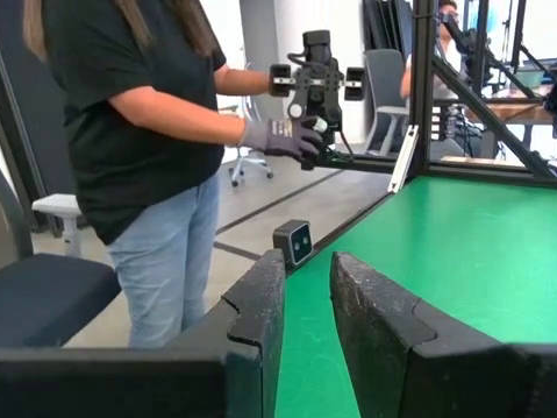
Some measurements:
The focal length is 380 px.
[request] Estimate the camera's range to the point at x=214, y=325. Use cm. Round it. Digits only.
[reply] 7
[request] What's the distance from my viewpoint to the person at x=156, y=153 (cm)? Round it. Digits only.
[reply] 73
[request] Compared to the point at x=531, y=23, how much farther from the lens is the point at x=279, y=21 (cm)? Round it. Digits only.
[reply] 117
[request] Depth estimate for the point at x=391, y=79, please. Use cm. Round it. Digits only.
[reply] 266
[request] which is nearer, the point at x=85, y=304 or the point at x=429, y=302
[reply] point at x=429, y=302
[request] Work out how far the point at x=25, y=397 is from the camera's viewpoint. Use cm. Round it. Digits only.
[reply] 4
